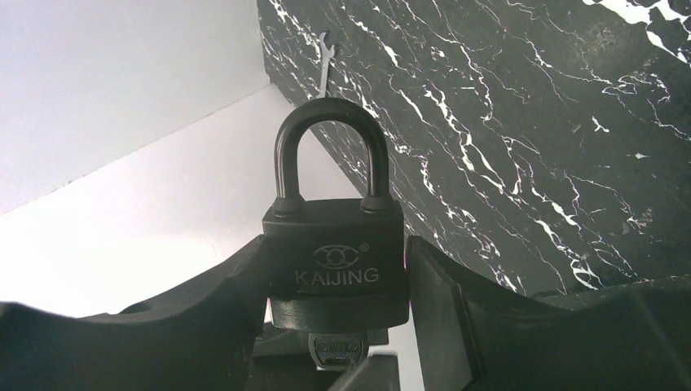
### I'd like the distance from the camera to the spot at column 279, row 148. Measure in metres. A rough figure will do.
That's 0.13 metres.

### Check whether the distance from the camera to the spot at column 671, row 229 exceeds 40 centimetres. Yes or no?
No.

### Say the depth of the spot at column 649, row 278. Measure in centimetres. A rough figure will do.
I'd say 30 centimetres.

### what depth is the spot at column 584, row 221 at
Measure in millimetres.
Around 326 millimetres.

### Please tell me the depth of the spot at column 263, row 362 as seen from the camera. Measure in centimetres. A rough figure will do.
Around 24 centimetres.

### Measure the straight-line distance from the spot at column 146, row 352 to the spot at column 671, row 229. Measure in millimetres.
They're about 349 millimetres apart.

